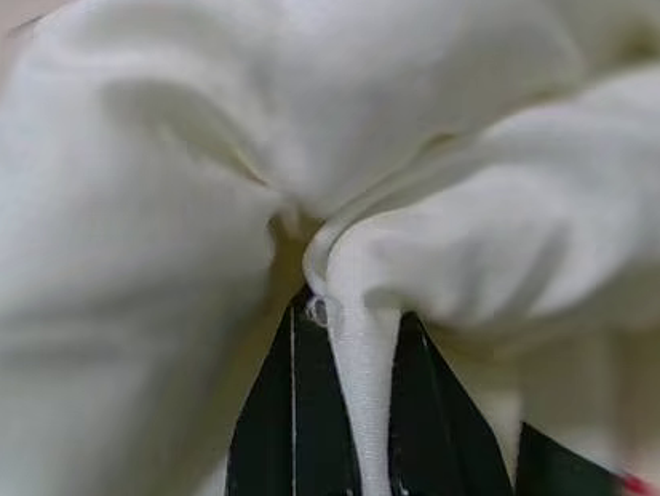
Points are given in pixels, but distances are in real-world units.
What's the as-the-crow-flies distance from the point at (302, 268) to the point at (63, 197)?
Measured point to point, the point at (302, 268) and the point at (63, 197) are 3.3 cm apart.
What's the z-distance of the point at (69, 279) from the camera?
The point at (69, 279) lies at roughly 7.1 cm from the camera.
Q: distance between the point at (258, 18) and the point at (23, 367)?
The real-world distance between the point at (258, 18) and the point at (23, 367) is approximately 5.1 cm.
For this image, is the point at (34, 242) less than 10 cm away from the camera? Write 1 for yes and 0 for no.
1
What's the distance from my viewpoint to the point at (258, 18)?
In camera coordinates, the point at (258, 18) has a depth of 8.4 cm.
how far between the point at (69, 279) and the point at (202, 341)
The straight-line distance between the point at (69, 279) and the point at (202, 341) is 1.9 cm.
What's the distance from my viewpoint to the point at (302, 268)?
From where the picture was taken, the point at (302, 268) is about 8.9 cm away.
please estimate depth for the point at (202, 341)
The z-distance from the camera to the point at (202, 341) is 8.3 cm.
